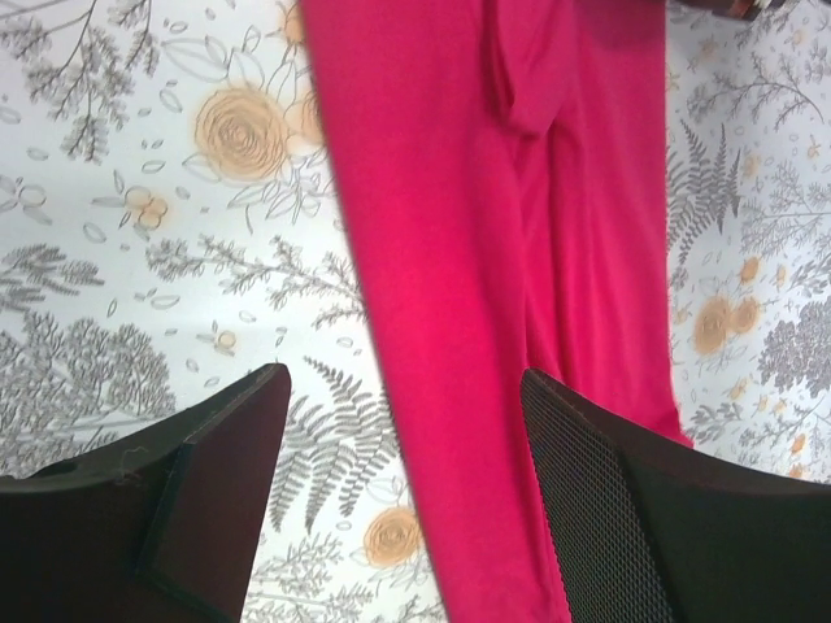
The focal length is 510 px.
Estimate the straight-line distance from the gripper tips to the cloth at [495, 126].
0.169 m
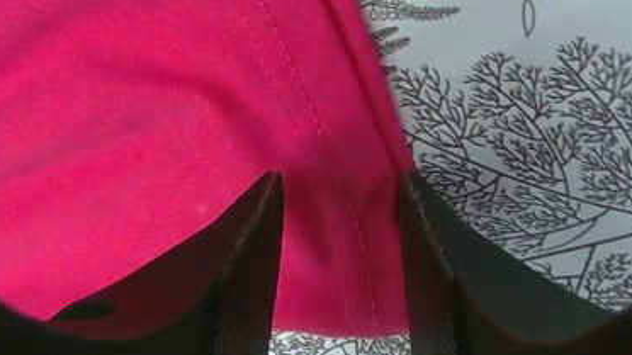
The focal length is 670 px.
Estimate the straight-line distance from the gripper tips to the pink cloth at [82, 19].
0.072 m
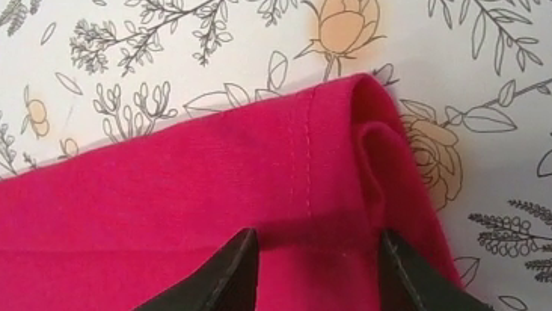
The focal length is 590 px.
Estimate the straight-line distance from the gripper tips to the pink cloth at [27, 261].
0.146 m
